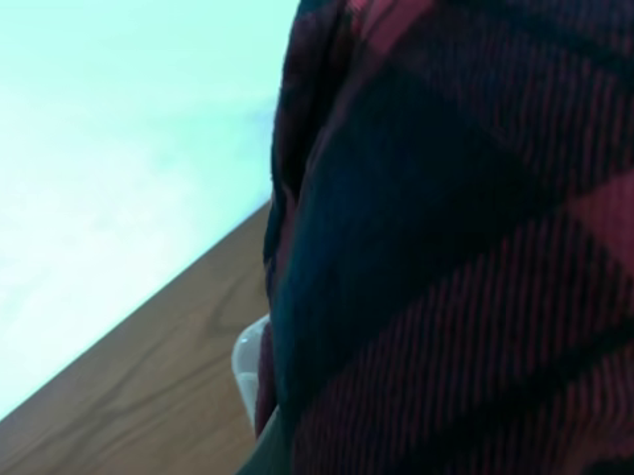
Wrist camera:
* **the surface at (122, 157) z distance from camera:** 16.5 inches.
* **est. distance the surface at (148, 250) to the surface at (122, 157):** 5.6 inches.
* **camera-to-surface at (128, 408) distance:** 21.5 inches.
* **the surface at (94, 90) compared to the surface at (148, 250), nearer:** The surface at (94, 90).
* **distance from camera to the surface at (37, 451):** 23.3 inches.
* **the surface at (85, 413) distance from lens:** 22.7 inches.
